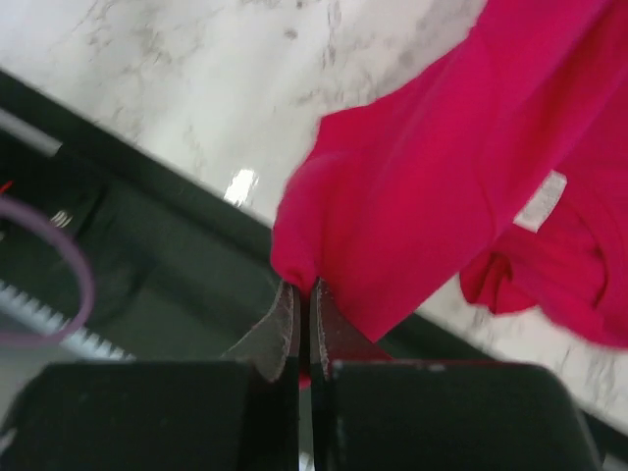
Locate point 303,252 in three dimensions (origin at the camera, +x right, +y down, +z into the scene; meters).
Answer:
(-0.003, 0.006, 0.149)

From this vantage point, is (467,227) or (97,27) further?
(97,27)

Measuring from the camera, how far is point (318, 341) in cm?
8.8

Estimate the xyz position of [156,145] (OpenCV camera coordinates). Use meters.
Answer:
(-0.123, -0.072, 0.302)

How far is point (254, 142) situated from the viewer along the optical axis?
302mm

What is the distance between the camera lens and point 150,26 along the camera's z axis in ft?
0.999

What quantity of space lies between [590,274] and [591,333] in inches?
1.75

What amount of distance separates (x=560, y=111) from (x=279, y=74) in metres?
0.198

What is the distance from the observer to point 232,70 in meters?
0.303

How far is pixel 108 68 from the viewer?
11.98 inches

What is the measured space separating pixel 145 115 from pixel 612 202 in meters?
0.358

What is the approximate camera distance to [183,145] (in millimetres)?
302

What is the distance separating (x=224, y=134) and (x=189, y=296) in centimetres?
12.9

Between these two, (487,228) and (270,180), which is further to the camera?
(270,180)

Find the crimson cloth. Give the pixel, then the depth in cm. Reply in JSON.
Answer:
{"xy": [442, 178], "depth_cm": 21.8}

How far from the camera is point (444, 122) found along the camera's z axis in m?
0.218

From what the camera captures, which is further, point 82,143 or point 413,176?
point 82,143

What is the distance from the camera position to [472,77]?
0.217 m
